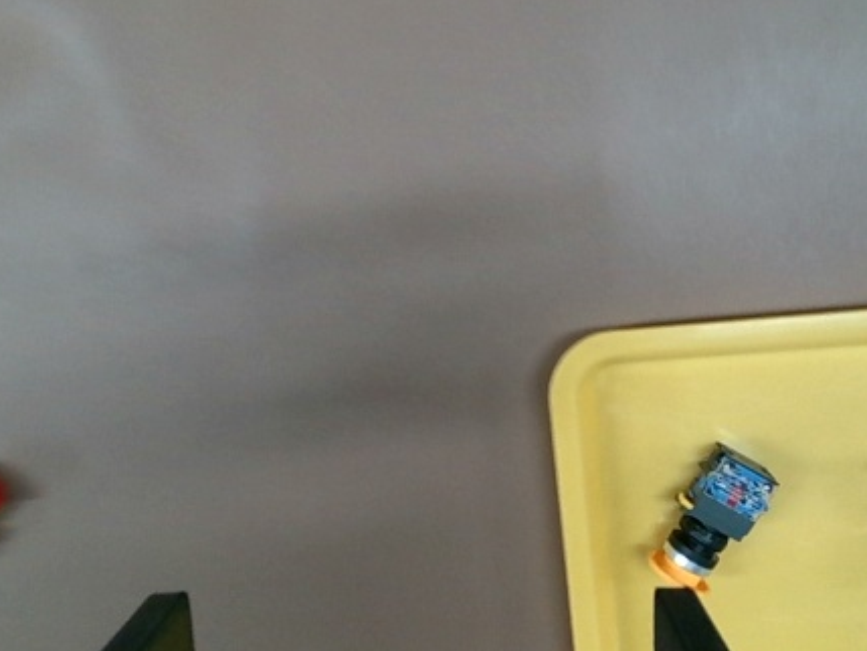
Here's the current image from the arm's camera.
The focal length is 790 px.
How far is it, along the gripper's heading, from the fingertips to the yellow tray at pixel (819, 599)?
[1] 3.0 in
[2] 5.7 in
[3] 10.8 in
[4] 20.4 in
3
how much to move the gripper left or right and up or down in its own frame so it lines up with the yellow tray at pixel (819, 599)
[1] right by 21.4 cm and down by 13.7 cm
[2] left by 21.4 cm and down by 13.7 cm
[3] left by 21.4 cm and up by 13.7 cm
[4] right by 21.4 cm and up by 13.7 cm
1
